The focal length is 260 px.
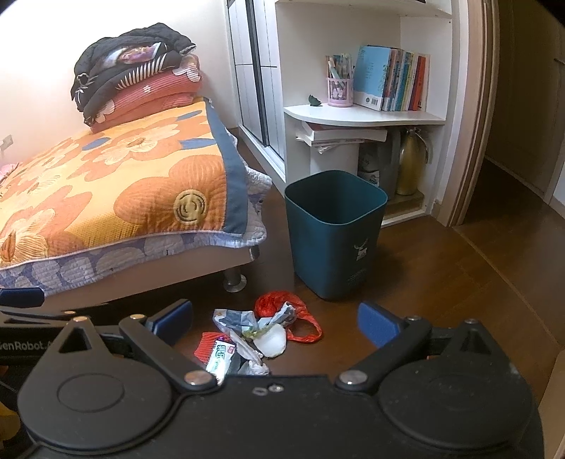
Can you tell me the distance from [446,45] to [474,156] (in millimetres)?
396

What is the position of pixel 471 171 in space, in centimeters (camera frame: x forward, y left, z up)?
(73.5, -70.4, 25.6)

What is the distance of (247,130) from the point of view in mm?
1601

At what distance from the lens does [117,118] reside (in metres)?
1.094

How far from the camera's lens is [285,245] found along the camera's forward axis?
90.1 centimetres

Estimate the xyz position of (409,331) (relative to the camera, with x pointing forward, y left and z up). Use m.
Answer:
(0.080, -0.047, -0.030)

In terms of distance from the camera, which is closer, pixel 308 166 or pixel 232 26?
pixel 308 166

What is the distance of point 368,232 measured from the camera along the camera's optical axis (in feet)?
1.933

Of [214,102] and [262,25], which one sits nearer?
[262,25]

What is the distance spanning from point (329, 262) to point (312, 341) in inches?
7.92

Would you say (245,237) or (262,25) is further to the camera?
(262,25)

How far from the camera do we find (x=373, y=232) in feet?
2.000

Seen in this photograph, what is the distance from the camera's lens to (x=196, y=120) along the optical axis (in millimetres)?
867

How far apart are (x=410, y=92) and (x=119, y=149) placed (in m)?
1.015

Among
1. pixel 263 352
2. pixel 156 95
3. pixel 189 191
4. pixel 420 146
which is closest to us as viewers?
pixel 189 191

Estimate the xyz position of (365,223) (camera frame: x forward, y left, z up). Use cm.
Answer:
(56.1, -19.9, 4.4)

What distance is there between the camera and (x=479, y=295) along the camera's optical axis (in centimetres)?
65.0

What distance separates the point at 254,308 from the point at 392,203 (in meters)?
0.610

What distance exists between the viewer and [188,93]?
1177 millimetres

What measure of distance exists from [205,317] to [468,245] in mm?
940

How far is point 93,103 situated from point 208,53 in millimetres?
838

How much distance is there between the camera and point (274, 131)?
118.5 cm

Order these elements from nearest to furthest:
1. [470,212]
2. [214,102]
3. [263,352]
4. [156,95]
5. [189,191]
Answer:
[189,191] → [263,352] → [470,212] → [156,95] → [214,102]
